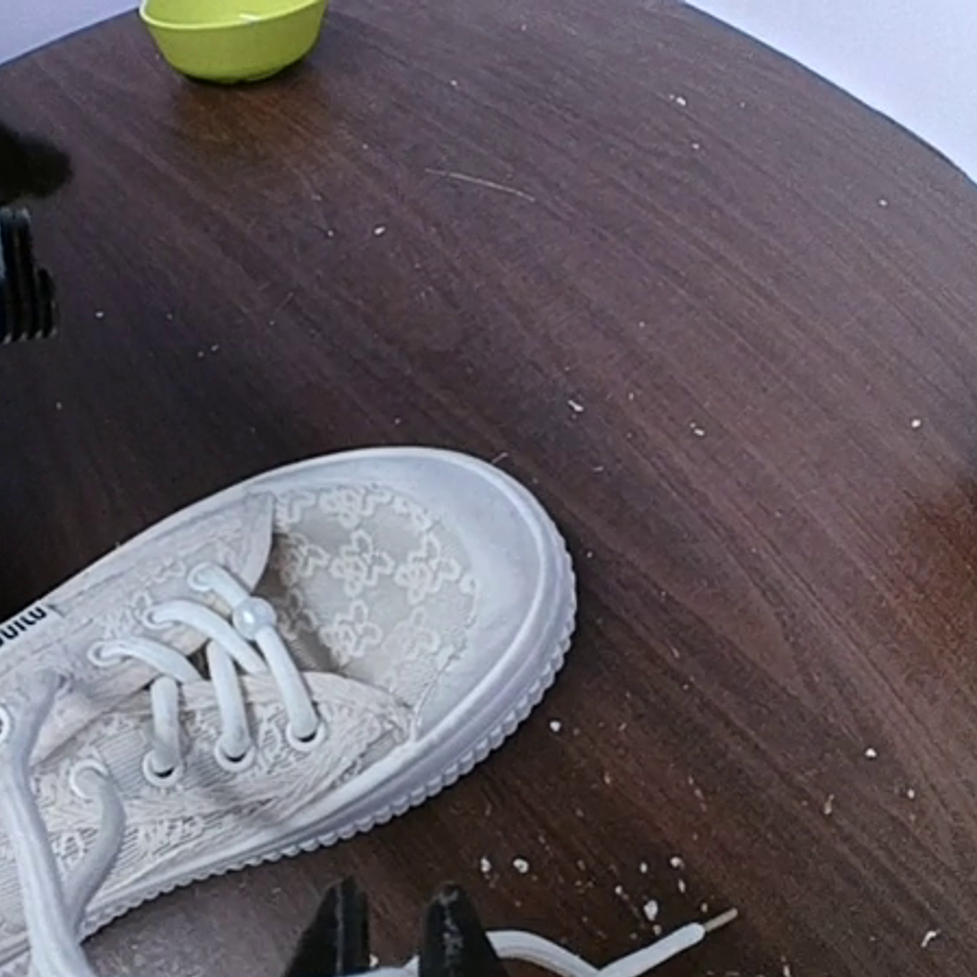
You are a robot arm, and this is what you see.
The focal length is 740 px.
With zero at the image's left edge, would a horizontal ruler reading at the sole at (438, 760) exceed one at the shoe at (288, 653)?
yes
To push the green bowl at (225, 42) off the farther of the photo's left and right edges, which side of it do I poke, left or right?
left
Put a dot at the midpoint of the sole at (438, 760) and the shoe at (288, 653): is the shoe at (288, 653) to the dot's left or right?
left
